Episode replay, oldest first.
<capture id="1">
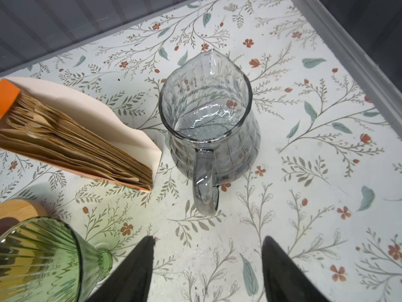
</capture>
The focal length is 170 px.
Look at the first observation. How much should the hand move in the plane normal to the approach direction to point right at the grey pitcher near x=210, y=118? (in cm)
0.6 right, then 1.5 up
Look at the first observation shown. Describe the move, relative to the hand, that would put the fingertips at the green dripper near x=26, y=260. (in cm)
16.5 left, then 6.9 down, then 3.6 forward
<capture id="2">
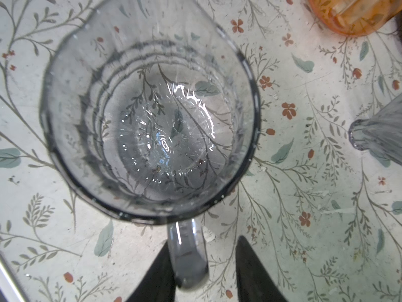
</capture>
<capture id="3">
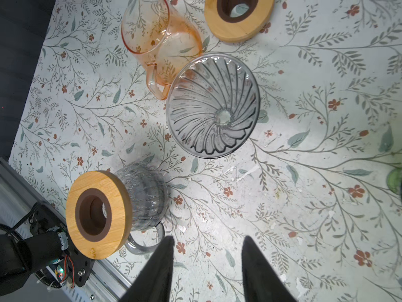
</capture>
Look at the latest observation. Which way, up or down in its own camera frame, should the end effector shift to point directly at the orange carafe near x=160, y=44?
up
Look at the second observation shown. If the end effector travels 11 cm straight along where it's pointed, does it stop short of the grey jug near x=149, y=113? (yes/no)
no
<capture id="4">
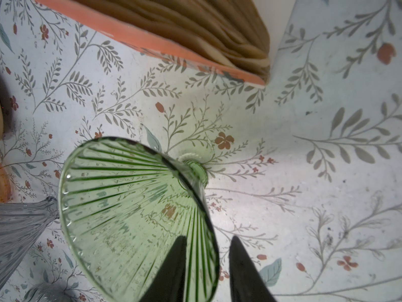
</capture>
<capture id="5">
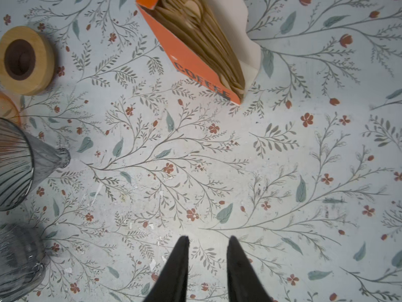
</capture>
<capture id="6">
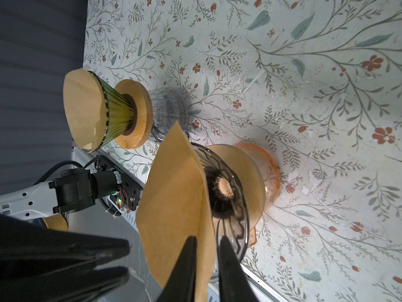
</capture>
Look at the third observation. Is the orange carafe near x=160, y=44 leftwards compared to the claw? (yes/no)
yes
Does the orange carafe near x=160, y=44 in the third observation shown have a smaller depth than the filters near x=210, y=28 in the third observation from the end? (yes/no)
no
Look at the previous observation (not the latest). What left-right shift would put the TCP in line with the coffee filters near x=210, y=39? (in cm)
0.5 right
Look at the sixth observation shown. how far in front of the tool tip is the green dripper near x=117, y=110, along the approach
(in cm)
15.0
